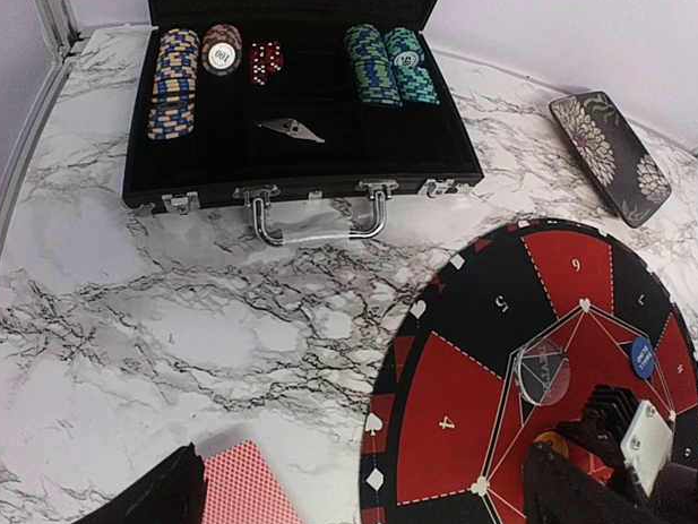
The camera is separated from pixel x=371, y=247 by 31 centimetres.
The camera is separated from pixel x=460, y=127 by 34 centimetres.
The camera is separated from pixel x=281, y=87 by 34 centimetres.
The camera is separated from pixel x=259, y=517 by 21 centimetres.
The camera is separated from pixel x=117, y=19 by 35 centimetres.
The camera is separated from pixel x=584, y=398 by 30 centimetres.
